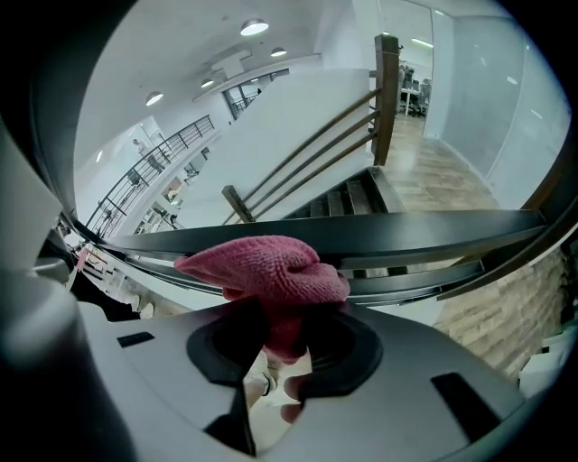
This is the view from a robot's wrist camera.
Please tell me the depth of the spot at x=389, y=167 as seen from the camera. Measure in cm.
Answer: It's 132 cm away.
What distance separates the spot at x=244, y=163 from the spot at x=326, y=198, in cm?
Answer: 119 cm or so.
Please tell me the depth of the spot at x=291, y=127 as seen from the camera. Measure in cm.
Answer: Roughly 125 cm from the viewpoint.
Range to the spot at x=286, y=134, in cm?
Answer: It's about 132 cm away.
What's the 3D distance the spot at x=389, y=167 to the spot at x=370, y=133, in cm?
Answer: Looks like 47 cm.
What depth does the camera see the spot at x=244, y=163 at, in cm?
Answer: 168 cm from the camera.
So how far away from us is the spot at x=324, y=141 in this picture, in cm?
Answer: The spot at x=324, y=141 sits about 130 cm away.
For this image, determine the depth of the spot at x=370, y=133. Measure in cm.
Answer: It's roughly 113 cm from the lens.
